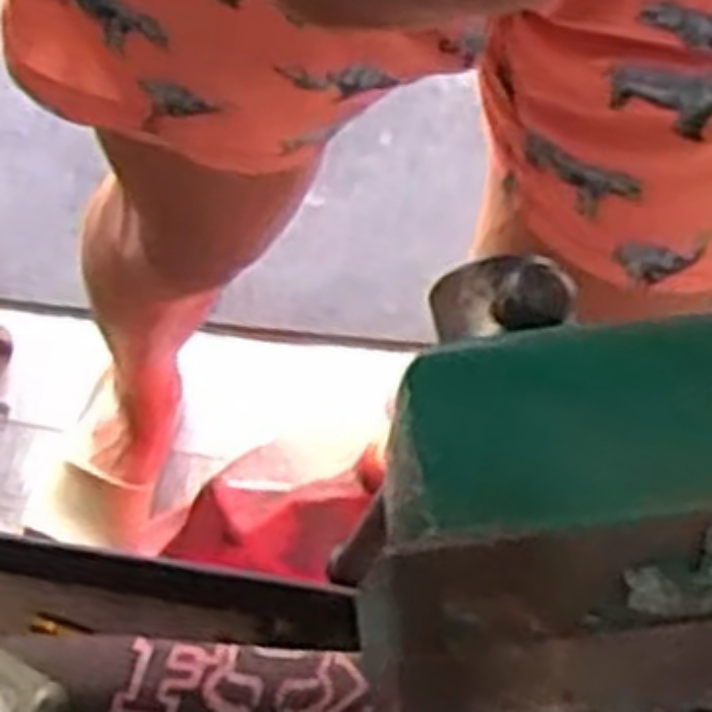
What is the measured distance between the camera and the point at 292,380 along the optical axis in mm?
1371

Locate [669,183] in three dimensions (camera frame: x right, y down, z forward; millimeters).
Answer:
(140, -78, 639)

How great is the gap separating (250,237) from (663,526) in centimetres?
59.8

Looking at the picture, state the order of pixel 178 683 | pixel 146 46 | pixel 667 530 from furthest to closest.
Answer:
pixel 146 46 → pixel 178 683 → pixel 667 530

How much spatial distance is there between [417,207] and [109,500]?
45.8 centimetres

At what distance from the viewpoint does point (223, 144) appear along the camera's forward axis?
2.193 ft

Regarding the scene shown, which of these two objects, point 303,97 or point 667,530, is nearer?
point 667,530

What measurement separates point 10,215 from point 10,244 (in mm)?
48

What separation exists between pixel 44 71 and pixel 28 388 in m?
0.729

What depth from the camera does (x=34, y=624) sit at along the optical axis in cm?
36.7

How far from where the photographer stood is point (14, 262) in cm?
132.8

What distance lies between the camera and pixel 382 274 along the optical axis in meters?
1.445

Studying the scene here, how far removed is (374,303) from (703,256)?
0.751 meters

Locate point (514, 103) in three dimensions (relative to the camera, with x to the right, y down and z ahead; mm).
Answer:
(75, -120, 660)

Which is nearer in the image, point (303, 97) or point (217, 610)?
point (217, 610)

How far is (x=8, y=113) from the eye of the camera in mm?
1440

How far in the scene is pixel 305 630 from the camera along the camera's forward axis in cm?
38.3

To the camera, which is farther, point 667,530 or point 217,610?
point 217,610

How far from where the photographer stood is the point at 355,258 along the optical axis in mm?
1426

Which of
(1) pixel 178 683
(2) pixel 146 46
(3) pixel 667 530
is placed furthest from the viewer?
(2) pixel 146 46

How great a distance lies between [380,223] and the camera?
4.746 ft

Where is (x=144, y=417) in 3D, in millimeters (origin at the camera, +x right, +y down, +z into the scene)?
(-186, 55, 1210)

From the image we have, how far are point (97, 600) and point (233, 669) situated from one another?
48mm
